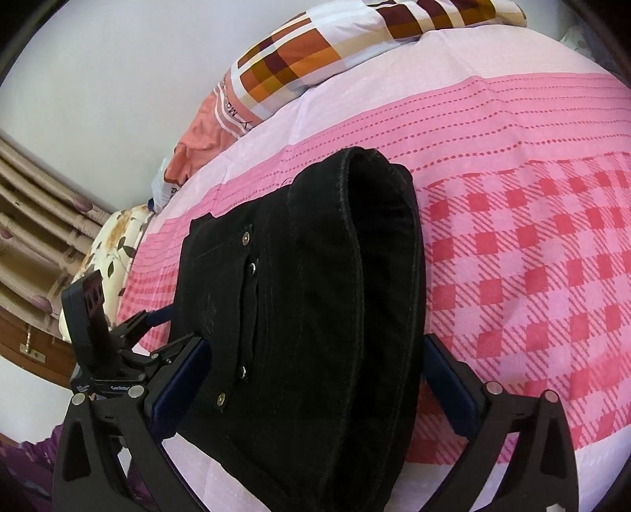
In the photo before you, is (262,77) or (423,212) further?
(262,77)

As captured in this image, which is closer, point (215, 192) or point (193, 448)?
point (193, 448)

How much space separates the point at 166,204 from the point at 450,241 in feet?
2.50

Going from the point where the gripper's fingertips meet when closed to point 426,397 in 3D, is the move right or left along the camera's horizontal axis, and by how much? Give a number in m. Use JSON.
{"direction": "right", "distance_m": 0.053}

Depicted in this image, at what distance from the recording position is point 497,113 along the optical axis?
123 mm

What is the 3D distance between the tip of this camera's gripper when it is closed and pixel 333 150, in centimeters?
18.1

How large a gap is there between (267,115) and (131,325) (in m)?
0.42

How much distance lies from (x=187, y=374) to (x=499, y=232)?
6.42 inches

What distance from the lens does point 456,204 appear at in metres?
0.13

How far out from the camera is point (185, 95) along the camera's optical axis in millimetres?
467

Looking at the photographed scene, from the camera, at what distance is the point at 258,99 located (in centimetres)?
35.9

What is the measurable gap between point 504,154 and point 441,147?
4.9cm

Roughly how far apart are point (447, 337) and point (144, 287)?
0.59m

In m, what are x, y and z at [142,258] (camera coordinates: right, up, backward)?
(-0.496, 0.028, -0.572)

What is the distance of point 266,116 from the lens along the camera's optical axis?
0.40m

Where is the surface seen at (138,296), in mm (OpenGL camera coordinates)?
(-425, -68, -474)

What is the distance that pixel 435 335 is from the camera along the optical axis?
0.321 ft

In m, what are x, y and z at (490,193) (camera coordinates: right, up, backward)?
(0.105, 0.046, -0.113)

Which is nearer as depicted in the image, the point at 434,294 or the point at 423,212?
the point at 434,294

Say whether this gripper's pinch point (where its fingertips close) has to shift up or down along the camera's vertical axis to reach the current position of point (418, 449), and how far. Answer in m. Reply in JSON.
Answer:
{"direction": "down", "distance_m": 0.053}

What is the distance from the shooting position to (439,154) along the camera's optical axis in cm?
14.6

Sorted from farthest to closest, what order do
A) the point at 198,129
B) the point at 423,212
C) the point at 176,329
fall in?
the point at 198,129 > the point at 176,329 > the point at 423,212

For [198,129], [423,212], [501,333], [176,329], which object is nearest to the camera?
[501,333]

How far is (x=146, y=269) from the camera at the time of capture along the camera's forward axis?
50.8 cm

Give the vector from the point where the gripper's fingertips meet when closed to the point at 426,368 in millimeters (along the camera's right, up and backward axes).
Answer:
(48, -8, 36)

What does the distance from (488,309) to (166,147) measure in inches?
35.25

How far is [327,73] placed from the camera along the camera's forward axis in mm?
315
